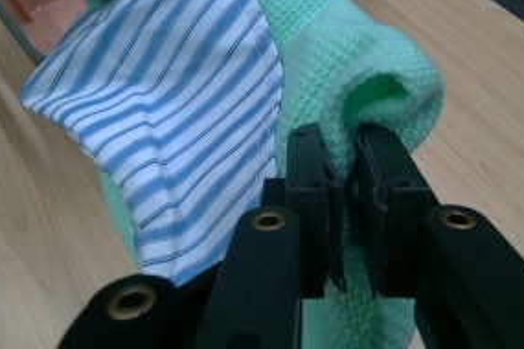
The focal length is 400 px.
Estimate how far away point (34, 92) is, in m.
0.130
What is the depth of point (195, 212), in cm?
11.8
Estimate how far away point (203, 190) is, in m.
0.123
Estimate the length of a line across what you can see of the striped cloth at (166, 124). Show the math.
Actual span ≈ 6.6 cm
Opposite edges: (103, 170), (273, 48)
Apparent span = √((273 - 103)² + (170 - 48)²) = 209 px
